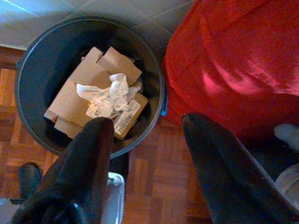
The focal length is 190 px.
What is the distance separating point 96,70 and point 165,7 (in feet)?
0.790

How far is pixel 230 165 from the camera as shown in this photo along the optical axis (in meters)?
0.061

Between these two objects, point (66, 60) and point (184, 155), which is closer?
point (66, 60)

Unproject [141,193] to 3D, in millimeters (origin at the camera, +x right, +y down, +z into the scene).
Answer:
(-19, 287, 650)

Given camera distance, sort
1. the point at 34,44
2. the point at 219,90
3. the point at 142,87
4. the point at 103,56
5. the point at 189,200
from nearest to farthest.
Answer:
1. the point at 219,90
2. the point at 34,44
3. the point at 103,56
4. the point at 142,87
5. the point at 189,200

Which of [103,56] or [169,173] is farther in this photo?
[169,173]

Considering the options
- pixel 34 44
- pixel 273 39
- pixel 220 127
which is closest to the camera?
pixel 220 127

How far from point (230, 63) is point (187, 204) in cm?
58.5

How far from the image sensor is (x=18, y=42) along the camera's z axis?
0.612 m

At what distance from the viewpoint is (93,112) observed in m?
0.532

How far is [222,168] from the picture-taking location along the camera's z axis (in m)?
0.064

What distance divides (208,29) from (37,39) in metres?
0.331

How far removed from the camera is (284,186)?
0.417 meters

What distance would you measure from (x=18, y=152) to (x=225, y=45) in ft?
2.366

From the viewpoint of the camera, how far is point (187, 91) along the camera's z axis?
34.7 cm

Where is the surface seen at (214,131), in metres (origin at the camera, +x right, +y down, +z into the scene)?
(0.027, 0.008, 0.076)

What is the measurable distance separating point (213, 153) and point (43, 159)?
0.704 m

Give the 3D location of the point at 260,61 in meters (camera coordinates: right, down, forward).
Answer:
(0.110, -0.048, 0.179)

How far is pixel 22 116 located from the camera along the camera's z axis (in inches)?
14.70

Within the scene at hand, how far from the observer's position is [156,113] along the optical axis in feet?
1.267

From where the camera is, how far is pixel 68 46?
0.435 meters

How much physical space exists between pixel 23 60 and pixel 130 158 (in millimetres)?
431

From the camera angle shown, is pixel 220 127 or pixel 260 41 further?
pixel 260 41
